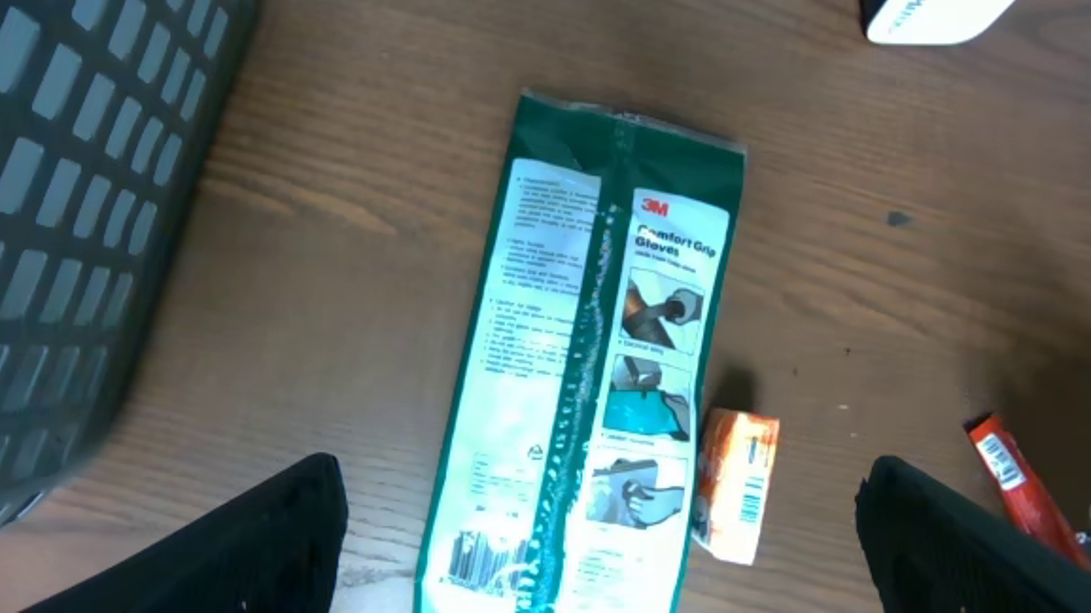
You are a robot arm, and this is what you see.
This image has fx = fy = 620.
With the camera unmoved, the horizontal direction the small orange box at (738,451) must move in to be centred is left.
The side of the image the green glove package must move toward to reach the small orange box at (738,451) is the right.
